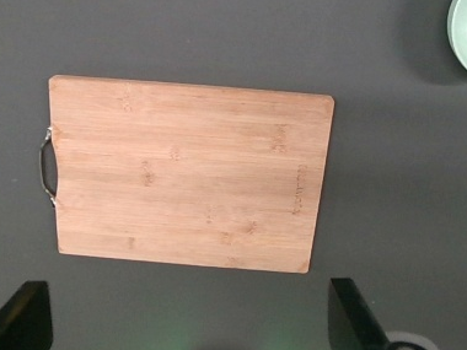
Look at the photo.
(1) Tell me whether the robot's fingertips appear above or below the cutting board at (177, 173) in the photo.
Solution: Below.
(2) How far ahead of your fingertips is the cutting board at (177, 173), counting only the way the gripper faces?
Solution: 41.8 centimetres.
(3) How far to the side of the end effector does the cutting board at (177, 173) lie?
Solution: 4.4 centimetres left.
